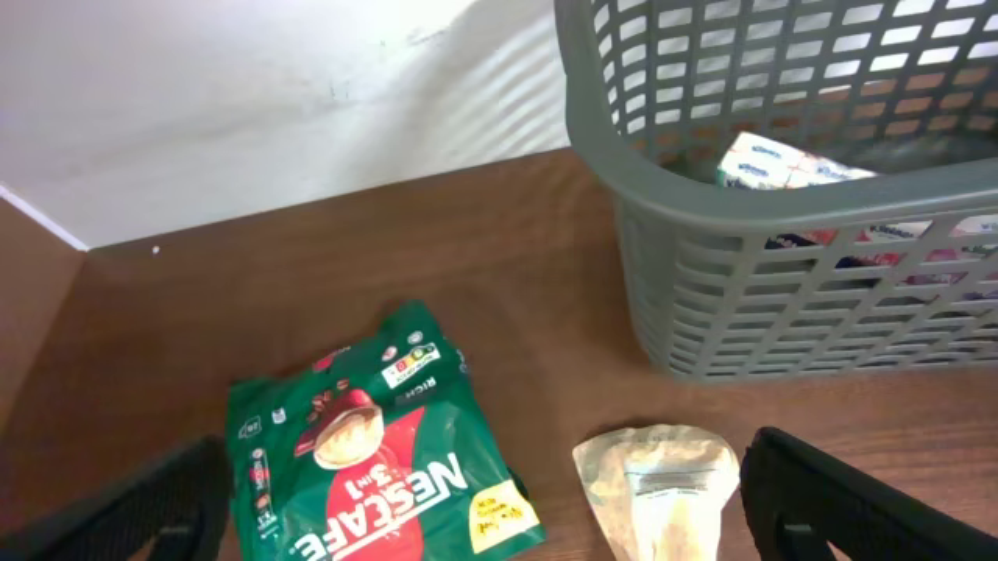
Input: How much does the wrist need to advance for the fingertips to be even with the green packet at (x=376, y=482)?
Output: 19.1 cm
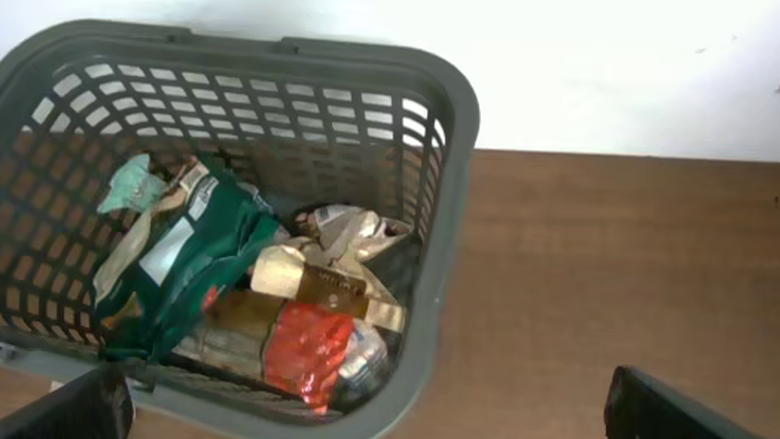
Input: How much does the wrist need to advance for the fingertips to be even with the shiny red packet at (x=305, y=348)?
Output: 28.4 cm
